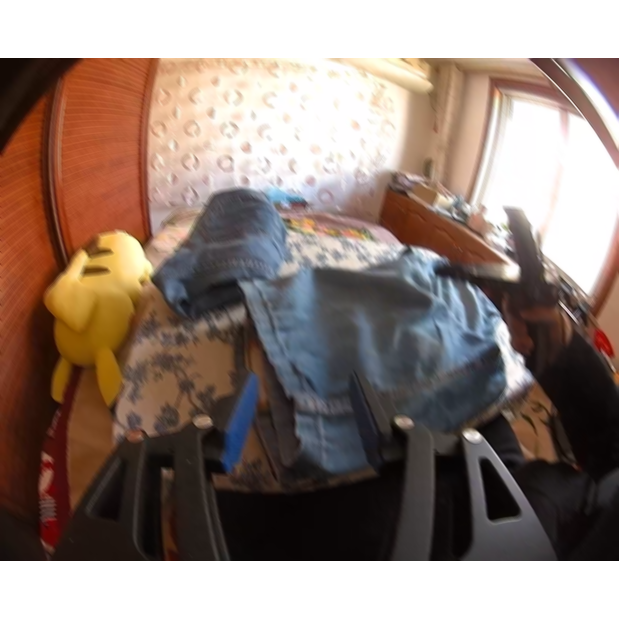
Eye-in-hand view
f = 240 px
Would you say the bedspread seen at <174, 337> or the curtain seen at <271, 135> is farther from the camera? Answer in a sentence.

I think the curtain.

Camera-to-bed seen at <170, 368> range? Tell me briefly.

Maybe 20.4 centimeters.

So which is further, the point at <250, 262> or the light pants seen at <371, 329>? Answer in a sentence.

The point at <250, 262> is the more distant one.

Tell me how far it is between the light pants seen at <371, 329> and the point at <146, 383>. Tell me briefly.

Around 22.6 centimeters, point to point.

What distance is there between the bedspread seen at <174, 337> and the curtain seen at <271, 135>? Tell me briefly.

Roughly 190.7 centimeters in a straight line.

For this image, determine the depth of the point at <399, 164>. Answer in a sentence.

It's roughly 179.3 centimeters from the lens.

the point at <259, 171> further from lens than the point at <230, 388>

yep

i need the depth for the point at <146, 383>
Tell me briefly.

Roughly 18.5 centimeters.

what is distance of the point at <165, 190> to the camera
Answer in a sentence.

It's 151.1 centimeters away.

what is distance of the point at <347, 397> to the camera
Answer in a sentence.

It's roughly 17.0 centimeters from the lens.

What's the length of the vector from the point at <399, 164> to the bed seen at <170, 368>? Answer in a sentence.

They're about 243.7 centimeters apart.

